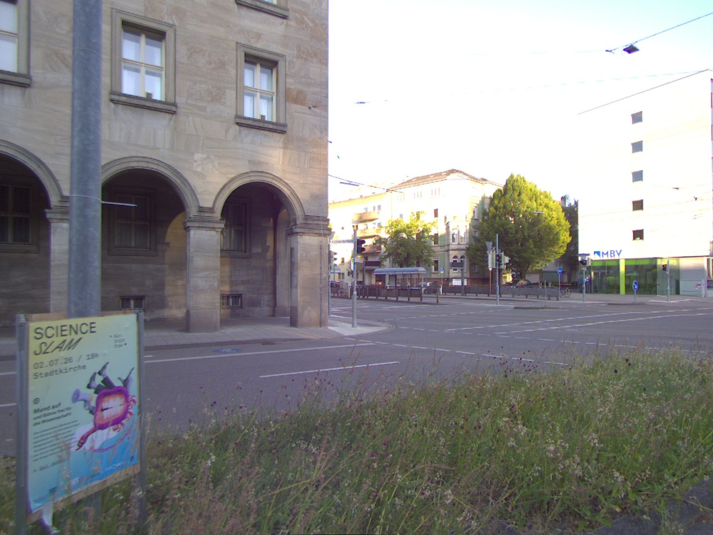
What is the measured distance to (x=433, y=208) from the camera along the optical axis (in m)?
69.4

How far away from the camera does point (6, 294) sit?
1367 cm

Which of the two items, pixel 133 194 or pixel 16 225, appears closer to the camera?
pixel 16 225

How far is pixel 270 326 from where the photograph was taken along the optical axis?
14543 mm

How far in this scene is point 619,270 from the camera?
49481mm

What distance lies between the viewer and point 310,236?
15578 mm

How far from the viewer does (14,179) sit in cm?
1384

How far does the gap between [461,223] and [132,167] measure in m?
56.8

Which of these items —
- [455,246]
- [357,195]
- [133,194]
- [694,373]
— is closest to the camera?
[694,373]

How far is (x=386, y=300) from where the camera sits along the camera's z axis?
32408mm

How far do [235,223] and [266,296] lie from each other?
124 inches

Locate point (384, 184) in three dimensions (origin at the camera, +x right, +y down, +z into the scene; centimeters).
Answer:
(477, -1373, 7615)

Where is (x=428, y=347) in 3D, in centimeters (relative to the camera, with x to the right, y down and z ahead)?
(176, 187, 1079)

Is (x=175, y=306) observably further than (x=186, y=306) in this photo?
Yes

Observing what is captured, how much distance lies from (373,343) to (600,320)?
10.5m

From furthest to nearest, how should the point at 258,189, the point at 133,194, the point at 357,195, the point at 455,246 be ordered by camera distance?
1. the point at 357,195
2. the point at 455,246
3. the point at 258,189
4. the point at 133,194

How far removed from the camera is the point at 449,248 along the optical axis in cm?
6375

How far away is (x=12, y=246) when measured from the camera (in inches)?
541

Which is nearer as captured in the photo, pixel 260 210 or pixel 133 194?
pixel 133 194

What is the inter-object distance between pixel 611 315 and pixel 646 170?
4139 cm

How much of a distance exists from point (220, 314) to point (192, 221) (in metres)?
4.97

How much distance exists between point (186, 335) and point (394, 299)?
22.5 metres

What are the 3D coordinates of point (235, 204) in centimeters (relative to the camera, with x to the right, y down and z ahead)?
(-499, -247, 1788)
